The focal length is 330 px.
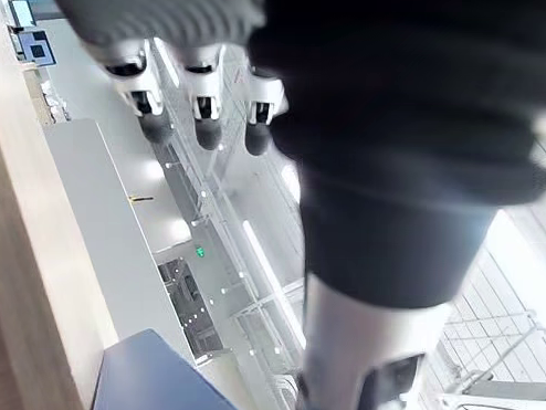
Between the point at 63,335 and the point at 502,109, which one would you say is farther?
the point at 63,335

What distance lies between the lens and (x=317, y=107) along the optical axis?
47 millimetres

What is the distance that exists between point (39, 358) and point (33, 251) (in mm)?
29

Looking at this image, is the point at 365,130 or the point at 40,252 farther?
the point at 40,252

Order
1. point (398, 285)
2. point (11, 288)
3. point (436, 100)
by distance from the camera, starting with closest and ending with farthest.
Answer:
point (436, 100) < point (398, 285) < point (11, 288)

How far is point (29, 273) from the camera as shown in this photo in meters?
0.089

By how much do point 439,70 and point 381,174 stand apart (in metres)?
0.014

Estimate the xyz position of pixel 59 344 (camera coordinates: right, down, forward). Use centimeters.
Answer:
(-5.7, 3.7, 8.6)

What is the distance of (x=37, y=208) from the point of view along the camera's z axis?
0.106 m

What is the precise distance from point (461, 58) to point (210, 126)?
14.9cm

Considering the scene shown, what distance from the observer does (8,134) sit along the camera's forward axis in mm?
103

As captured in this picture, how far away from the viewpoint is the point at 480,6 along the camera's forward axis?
3.9 centimetres

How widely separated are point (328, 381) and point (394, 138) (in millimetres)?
61

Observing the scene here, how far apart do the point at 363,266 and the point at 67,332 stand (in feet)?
0.286

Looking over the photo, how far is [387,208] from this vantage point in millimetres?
50

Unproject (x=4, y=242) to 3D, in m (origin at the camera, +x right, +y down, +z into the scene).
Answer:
(-0.074, 0.010, 0.089)

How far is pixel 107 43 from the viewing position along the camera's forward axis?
0.061m

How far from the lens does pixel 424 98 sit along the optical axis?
43mm

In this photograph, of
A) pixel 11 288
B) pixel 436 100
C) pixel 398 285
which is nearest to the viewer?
pixel 436 100

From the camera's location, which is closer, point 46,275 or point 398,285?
point 398,285

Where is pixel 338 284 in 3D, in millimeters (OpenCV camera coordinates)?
(13, 16, 68)

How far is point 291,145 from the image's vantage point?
51mm

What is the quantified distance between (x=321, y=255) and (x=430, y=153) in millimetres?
30
